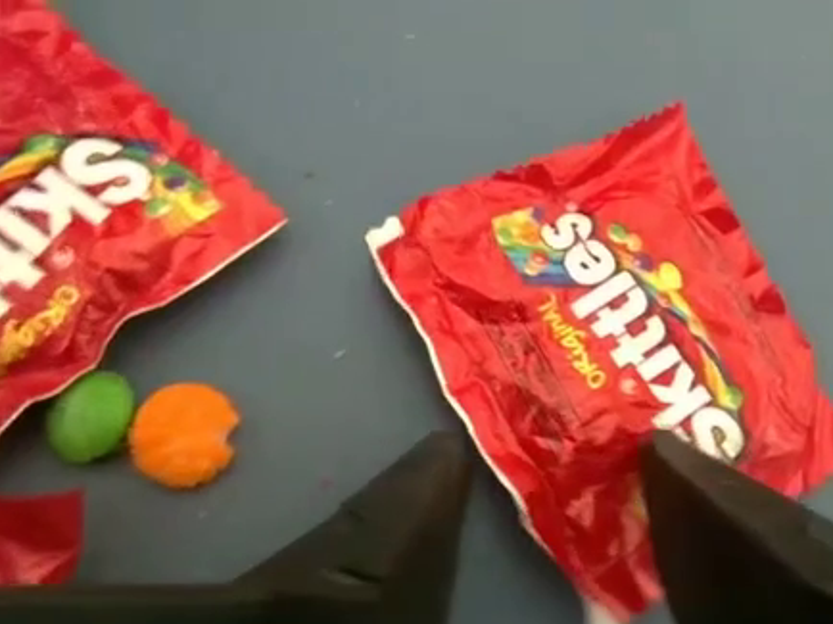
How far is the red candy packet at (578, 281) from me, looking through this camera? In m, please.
0.102 m.
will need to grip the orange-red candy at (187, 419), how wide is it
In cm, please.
1.5 cm.
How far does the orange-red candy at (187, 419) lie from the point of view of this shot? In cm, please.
9.3 cm.
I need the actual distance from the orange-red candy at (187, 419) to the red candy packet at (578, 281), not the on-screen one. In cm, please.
6.5 cm.
